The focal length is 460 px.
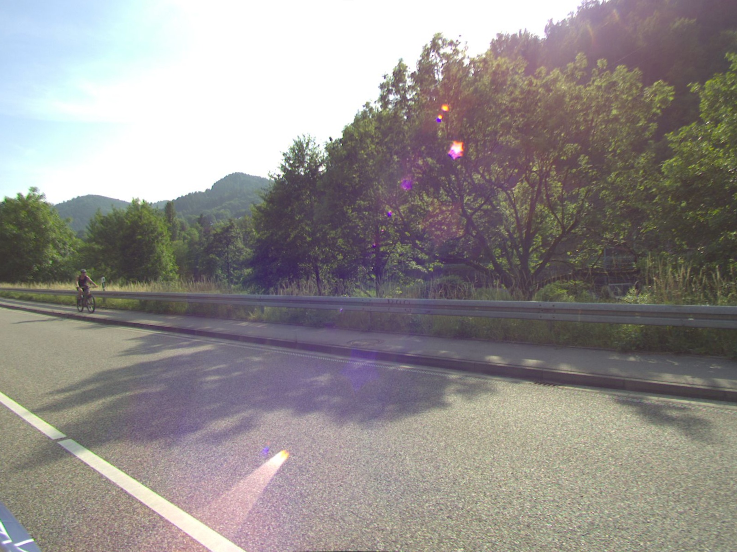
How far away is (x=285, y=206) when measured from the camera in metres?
25.9

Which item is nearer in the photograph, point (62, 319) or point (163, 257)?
point (62, 319)

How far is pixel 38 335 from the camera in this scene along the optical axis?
41.8 ft

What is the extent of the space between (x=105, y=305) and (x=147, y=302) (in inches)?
153

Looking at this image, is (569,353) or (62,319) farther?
(62,319)

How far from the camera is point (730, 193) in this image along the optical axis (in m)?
9.74

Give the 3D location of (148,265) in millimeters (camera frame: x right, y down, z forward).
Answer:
(-30201, -1356, 61781)

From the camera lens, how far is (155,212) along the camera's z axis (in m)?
68.9

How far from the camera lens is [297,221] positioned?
26886 millimetres

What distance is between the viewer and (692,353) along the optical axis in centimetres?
678

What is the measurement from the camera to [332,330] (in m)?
10.9

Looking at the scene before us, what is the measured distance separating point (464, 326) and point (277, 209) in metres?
19.0

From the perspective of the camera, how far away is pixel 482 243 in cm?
2648

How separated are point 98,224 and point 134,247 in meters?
12.1

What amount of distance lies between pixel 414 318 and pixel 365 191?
1782 centimetres

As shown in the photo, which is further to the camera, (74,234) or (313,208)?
(74,234)

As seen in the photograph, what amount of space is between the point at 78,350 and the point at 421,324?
7429mm

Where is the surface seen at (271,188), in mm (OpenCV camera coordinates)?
(-6130, -5350, 28736)

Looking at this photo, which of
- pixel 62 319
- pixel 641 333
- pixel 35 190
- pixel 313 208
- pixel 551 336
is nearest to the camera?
pixel 641 333

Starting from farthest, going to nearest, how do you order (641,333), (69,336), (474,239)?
(474,239) → (69,336) → (641,333)

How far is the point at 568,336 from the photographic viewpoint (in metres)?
7.98

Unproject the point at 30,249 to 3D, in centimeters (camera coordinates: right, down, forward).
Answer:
(-3736, -284, 4944)

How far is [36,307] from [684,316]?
2876 centimetres
